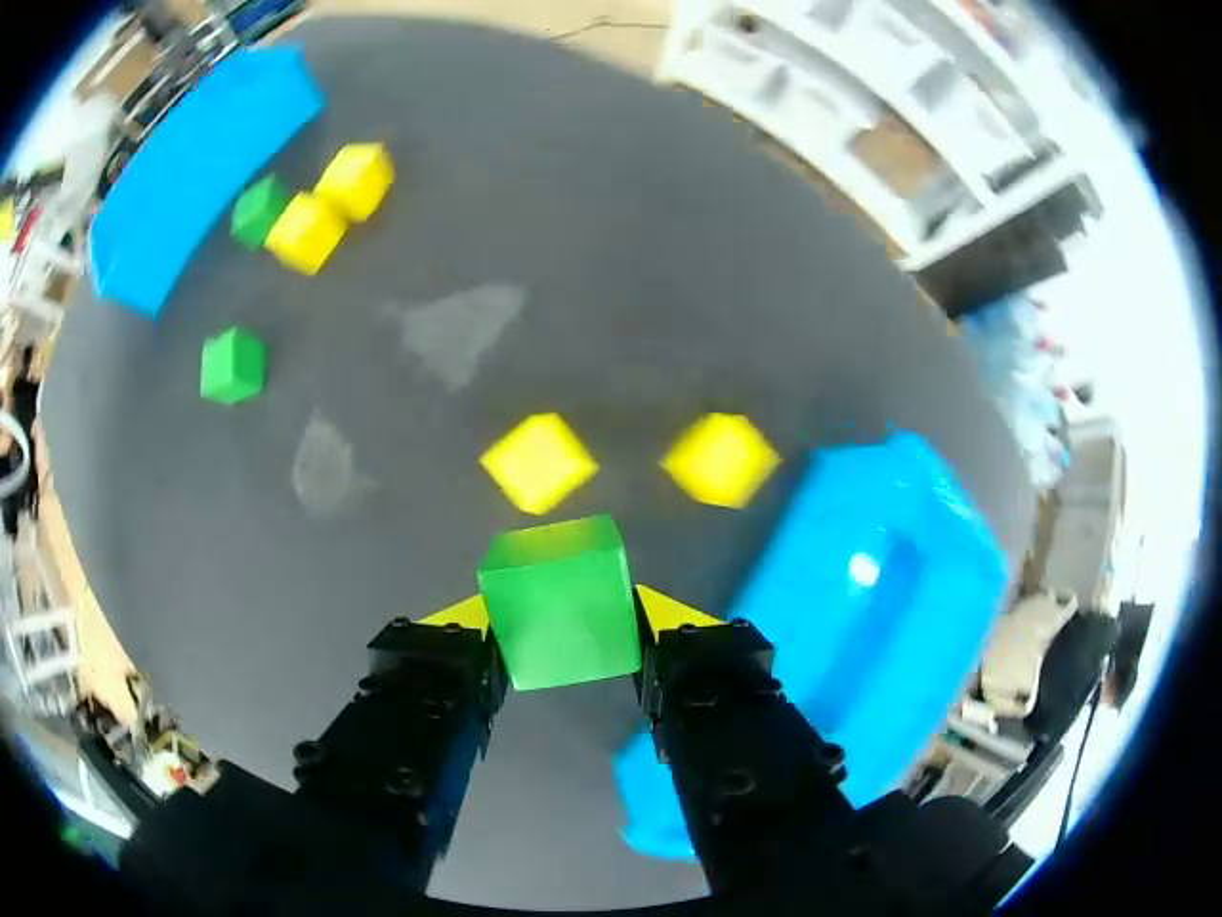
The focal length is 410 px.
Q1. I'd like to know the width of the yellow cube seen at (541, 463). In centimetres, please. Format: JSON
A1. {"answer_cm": 3.5}

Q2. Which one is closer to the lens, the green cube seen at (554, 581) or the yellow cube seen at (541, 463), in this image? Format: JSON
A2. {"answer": "green cube"}

